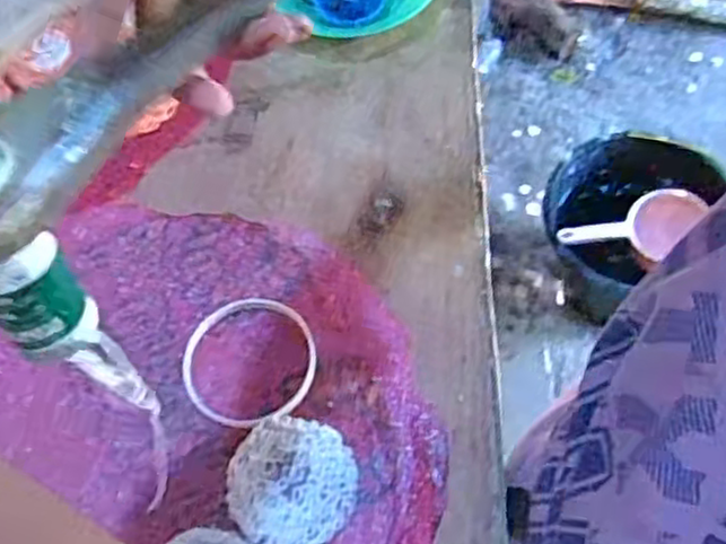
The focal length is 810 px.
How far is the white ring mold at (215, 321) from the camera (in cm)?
55.4
